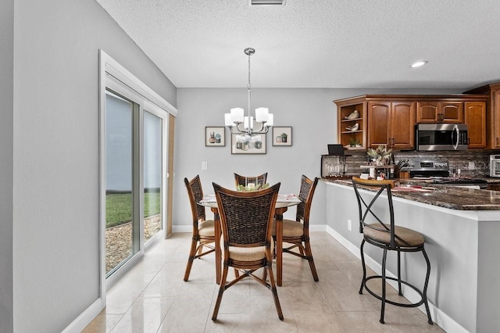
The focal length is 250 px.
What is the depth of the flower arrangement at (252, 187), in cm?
268.5
